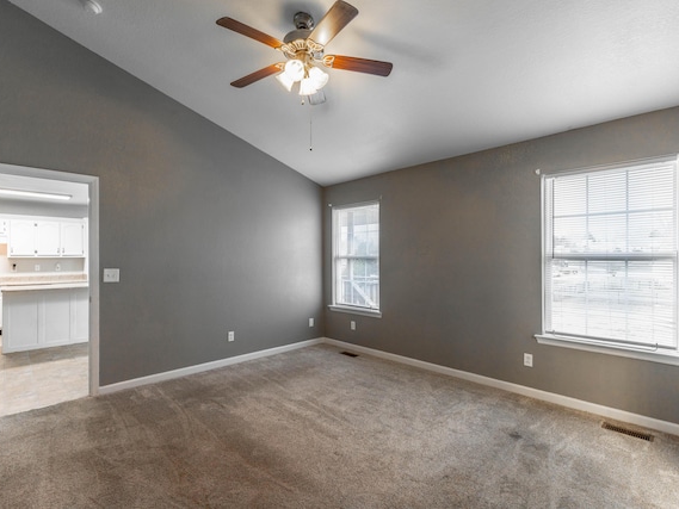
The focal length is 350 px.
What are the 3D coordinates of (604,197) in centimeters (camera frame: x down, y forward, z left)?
(-50, 314, -230)

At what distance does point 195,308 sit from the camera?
401 cm

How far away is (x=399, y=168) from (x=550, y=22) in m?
2.42

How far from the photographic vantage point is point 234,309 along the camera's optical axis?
4.37m

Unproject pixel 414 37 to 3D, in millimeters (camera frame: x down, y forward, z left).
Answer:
(-1548, 2514, -531)

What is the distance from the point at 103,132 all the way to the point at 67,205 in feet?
14.1

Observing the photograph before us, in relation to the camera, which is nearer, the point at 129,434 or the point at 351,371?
the point at 129,434

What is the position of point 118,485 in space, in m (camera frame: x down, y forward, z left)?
(1.37, 2.01, 1.31)

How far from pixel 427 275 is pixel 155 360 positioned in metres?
3.22

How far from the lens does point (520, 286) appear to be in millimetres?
3535

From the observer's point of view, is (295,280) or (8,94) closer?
(8,94)

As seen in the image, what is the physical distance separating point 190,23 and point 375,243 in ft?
10.6

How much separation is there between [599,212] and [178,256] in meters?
4.18

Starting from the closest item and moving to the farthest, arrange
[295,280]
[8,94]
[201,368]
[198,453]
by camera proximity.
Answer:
1. [198,453]
2. [8,94]
3. [201,368]
4. [295,280]

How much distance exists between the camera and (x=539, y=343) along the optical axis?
342 cm

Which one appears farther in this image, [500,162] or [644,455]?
[500,162]

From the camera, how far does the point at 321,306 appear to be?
18.1 ft

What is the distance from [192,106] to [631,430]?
5124 mm

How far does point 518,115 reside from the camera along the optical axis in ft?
10.4

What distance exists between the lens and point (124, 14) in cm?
277

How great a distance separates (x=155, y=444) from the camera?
2469 mm

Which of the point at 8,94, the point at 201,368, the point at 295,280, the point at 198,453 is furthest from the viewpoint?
the point at 295,280

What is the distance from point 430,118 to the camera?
11.2 ft
